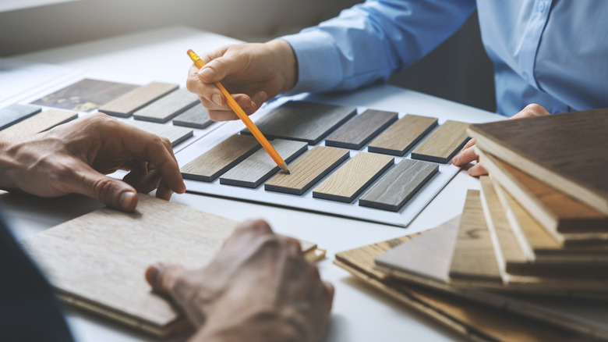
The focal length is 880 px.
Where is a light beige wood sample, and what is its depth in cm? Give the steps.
Location: (307, 170)
Edge pixels: (269, 190), (347, 150)
Size in pixels = sqrt((347 - 269)**2 + (190 - 150)**2) = 88 px
Physical size ~ 9.3 cm
Depth = focal length * physical size / size in pixels = 880 * 9.3 / 88 = 93.0 cm
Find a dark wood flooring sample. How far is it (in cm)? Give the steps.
Location: (303, 121)
Edge pixels: (241, 132), (356, 112)
Size in pixels = sqrt((356 - 241)**2 + (132 - 112)**2) = 117 px
Physical size ~ 14.1 cm
Depth = focal length * physical size / size in pixels = 880 * 14.1 / 117 = 106.1 cm
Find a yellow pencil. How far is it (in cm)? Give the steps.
Location: (244, 118)
Edge pixels: (189, 51), (288, 172)
Size in pixels = sqrt((288 - 189)**2 + (172 - 51)**2) = 156 px
Physical size ~ 17.5 cm
Depth = focal length * physical size / size in pixels = 880 * 17.5 / 156 = 98.7 cm
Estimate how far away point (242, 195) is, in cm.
89.2
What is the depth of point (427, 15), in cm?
130.1
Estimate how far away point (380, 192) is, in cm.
87.4
